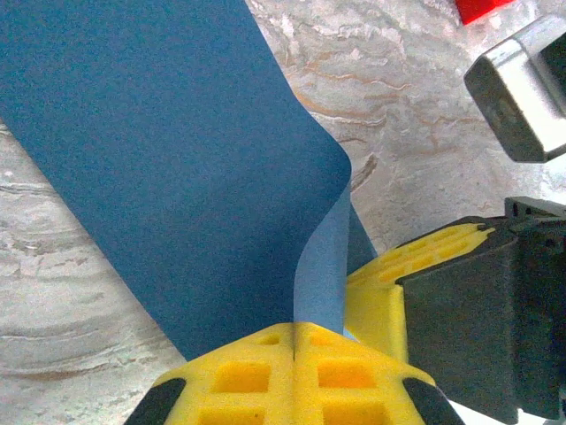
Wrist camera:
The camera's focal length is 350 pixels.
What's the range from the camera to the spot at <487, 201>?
20.3 centimeters, roughly.
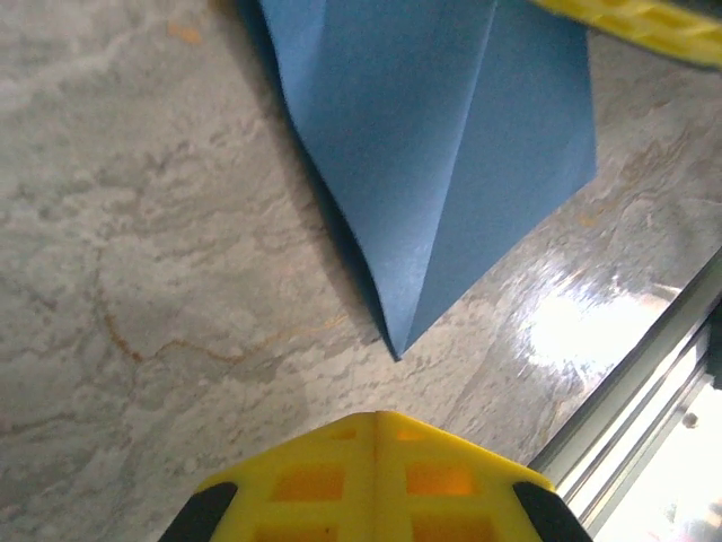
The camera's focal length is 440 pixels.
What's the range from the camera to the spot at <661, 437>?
26.1 centimeters, roughly.
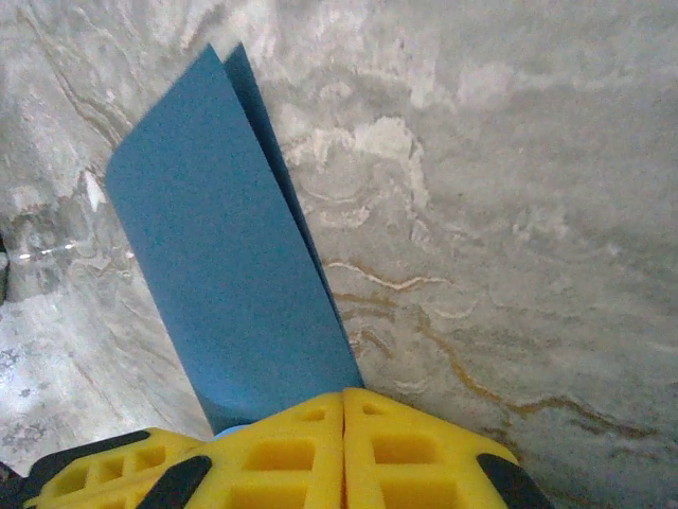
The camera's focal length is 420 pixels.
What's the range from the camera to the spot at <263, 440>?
7.1 centimeters, roughly.
